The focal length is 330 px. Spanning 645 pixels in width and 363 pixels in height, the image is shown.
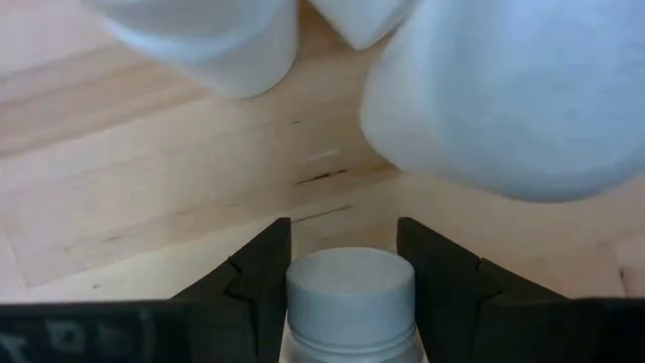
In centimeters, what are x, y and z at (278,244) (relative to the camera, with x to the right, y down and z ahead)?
(-1.0, 1.6, 8.5)

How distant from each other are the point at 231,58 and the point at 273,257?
45 mm

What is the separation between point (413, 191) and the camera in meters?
0.115

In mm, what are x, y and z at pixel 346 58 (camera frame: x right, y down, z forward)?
(9, -41, 111)

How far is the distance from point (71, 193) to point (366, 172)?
102 mm

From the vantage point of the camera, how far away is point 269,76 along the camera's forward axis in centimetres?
9.5

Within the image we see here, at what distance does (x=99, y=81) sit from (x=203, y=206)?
54mm

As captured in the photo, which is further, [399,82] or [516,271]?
[516,271]

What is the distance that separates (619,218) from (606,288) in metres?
0.027

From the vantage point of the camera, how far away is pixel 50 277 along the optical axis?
113mm

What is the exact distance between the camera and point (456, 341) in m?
0.070

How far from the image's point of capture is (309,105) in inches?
4.40

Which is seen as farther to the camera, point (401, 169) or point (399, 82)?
point (401, 169)

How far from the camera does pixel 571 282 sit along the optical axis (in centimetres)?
12.0

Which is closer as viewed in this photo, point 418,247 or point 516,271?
point 418,247

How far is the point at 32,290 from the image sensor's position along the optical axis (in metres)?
0.113

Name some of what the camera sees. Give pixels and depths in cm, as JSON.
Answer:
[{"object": "bottle", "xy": [351, 292], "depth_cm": 7.6}]

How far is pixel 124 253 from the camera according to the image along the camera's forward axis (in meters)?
0.113
